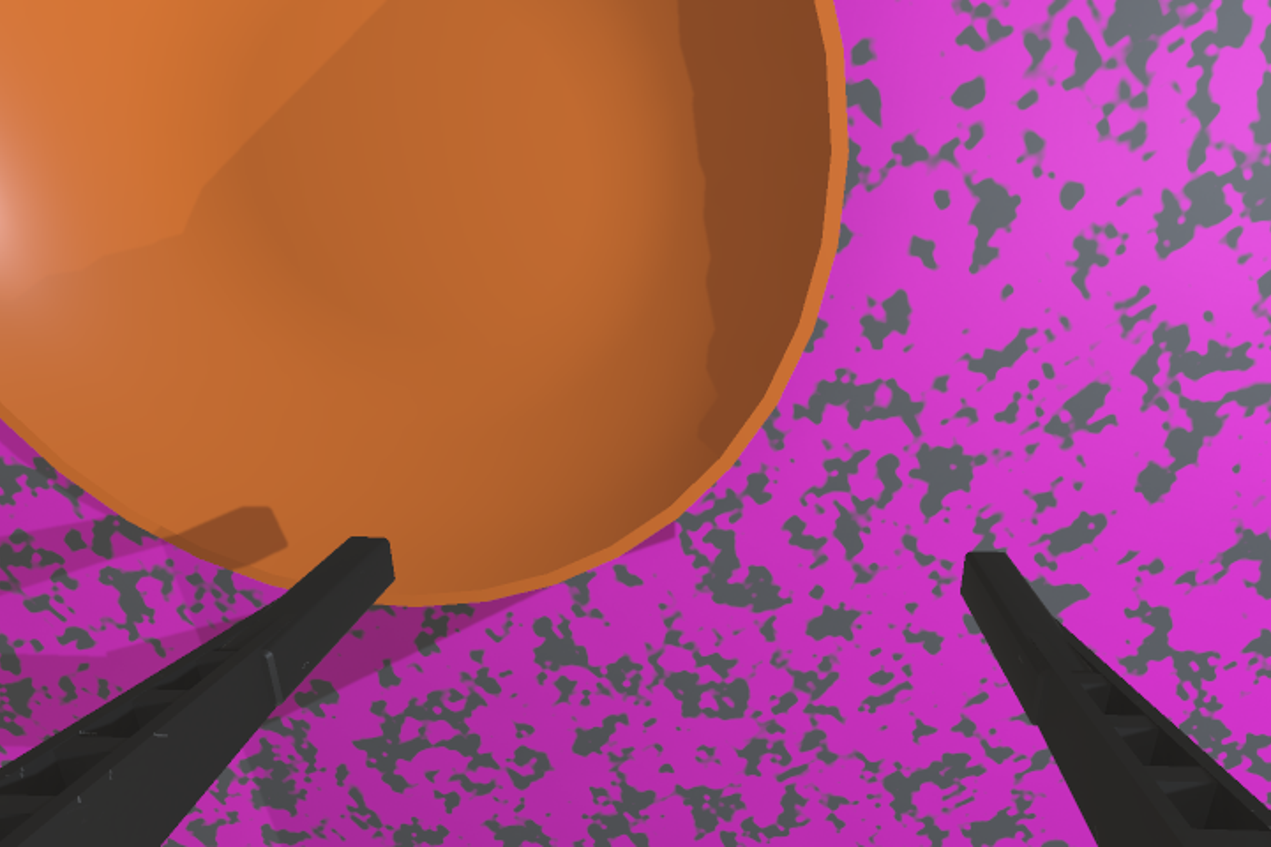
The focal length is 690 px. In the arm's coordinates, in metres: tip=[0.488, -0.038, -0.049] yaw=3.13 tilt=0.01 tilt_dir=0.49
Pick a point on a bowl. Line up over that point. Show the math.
Bowl: at (405, 267)
Where the gripper would land: (690, 495)
Gap right in the picture ≈ -0.068 m
Gap up in the picture ≈ 0.041 m
Picture right, in the arm's axes = (cos(yaw), sin(yaw)) = (cos(3.13), sin(3.13)) = (-1.000, 0.012)
Picture up, in the arm's axes = (-sin(yaw), cos(yaw)) = (-0.012, -1.000)
Move = gap right × picture right + gap up × picture up = -0.068 × (-1.000, 0.012) + 0.041 × (-0.012, -1.000) = (0.068, -0.042) m
New position = tip + move = (0.488, -0.038) + (0.068, -0.042) = (0.556, -0.080) m
Length of the move = √(0.068² + (-0.042)²) = 0.080 m
Lined up already (within 0.02 m)? 0.080 ≥ 0.02, so no
